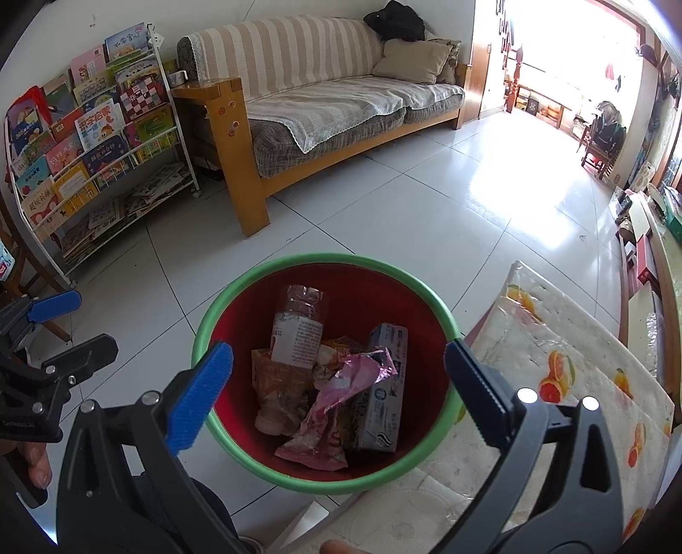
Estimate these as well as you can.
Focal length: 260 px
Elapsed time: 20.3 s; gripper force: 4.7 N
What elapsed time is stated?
The stated elapsed time is 20.3 s.
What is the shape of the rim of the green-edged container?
The rim of the container is round.
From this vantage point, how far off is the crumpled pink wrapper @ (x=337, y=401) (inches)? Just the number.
7.9
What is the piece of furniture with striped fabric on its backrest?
A sofa
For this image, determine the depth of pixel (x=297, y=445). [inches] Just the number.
8.3
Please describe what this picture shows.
The picture shows a robotic gripper positioned over a bin containing discarded items, in a tiled room with a sofa, a rack of books and a table covered with a fruit-patterned cloth.
